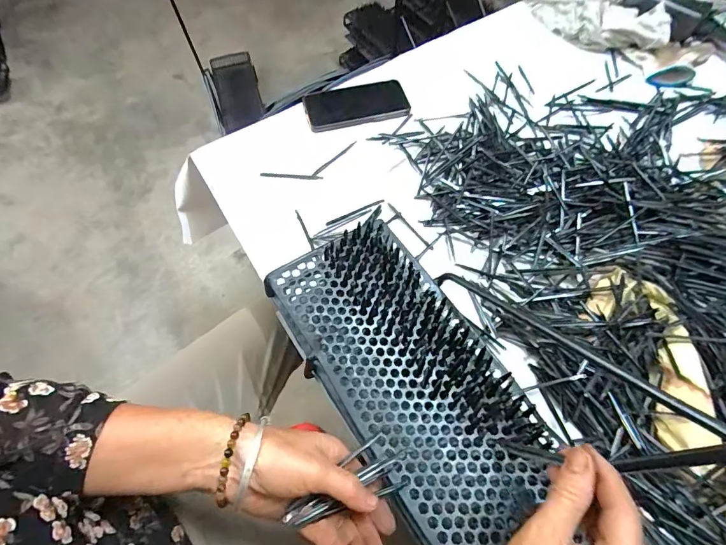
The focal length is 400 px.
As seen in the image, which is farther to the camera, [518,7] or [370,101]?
[518,7]

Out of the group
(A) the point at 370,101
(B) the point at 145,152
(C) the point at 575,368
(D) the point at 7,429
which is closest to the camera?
(D) the point at 7,429

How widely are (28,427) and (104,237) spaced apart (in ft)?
3.724

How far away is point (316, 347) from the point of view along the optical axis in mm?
372

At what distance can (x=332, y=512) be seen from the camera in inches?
11.98

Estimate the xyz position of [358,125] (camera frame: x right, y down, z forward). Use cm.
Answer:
(-0.7, -23.2, 62.4)

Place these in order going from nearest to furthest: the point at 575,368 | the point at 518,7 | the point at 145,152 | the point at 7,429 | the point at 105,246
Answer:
the point at 7,429, the point at 575,368, the point at 518,7, the point at 105,246, the point at 145,152

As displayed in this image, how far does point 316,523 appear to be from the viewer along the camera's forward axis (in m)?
0.297

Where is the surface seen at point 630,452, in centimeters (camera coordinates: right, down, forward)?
(26.5, 17.9, 39.3)

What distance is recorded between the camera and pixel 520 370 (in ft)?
1.455

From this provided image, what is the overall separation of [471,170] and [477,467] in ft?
1.290

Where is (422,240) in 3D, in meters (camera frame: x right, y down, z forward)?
(0.079, -0.043, 0.525)

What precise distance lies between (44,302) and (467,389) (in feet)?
4.189

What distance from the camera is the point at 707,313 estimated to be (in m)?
0.428

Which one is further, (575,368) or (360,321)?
(575,368)

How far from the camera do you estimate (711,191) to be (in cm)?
54.9

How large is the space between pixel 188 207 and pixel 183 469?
1.611 feet

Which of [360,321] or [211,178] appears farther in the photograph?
[211,178]

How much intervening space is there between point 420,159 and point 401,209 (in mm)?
93

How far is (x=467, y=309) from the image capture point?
471 millimetres

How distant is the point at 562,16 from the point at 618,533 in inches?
34.08

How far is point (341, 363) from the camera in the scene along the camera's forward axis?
36.3 cm

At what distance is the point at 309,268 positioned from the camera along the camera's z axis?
1.336ft
